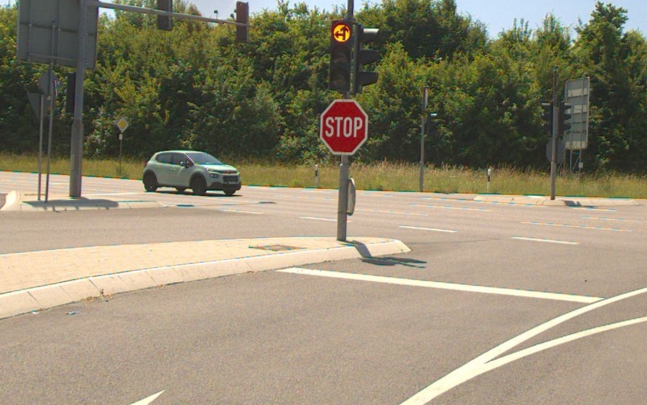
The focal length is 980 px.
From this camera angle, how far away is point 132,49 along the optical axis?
6712cm

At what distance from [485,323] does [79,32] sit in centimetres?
2181

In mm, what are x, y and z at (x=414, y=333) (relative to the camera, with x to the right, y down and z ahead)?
(816, 1108, 8785)

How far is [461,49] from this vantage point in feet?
220

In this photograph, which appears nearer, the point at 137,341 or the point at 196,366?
the point at 196,366

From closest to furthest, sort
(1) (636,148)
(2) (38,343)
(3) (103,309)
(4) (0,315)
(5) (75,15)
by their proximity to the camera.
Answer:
(2) (38,343) → (4) (0,315) → (3) (103,309) → (5) (75,15) → (1) (636,148)

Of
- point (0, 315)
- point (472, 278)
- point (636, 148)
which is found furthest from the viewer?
point (636, 148)

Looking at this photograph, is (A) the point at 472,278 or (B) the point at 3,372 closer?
(B) the point at 3,372

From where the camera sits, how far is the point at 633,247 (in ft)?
62.0

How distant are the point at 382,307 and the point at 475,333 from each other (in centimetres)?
164

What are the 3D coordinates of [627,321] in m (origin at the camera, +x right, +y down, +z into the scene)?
(3.05, 1.14, 9.76)

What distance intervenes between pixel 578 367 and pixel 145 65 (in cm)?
5986

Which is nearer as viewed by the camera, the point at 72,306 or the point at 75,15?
the point at 72,306

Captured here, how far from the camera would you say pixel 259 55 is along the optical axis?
218 ft

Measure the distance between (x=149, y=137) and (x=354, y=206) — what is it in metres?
34.6

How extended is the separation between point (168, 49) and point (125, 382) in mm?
60021

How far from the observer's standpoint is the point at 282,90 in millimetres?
64941

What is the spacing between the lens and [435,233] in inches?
823

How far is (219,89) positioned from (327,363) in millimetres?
55896

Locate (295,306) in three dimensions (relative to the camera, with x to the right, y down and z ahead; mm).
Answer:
(-287, 1024, 10267)

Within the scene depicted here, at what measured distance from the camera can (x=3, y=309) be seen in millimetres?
9172

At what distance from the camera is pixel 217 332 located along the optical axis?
28.7ft

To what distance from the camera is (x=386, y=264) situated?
47.9ft
